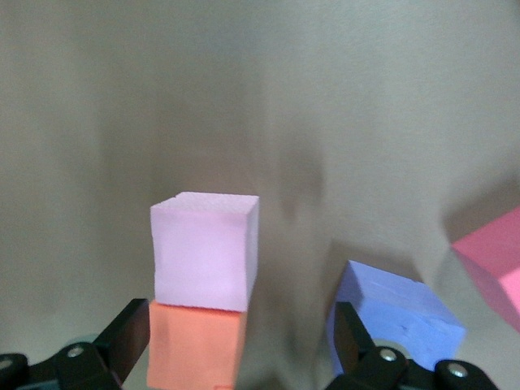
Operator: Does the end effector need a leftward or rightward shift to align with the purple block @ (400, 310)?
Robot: Right.
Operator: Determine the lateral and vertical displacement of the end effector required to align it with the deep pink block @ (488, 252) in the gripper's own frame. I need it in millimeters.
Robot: In the end effector's frame, pointing the fingers straight at the deep pink block @ (488, 252) calls for a shift of 155 mm to the right and 25 mm up.
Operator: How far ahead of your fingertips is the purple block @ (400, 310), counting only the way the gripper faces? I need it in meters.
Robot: Around 0.020 m forward.
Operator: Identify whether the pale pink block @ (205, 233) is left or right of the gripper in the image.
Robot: Left, judging by the image.
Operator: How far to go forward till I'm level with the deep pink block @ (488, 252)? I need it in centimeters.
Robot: Close to 3.8 cm.
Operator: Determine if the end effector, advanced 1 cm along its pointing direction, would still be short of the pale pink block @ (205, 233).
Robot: Yes
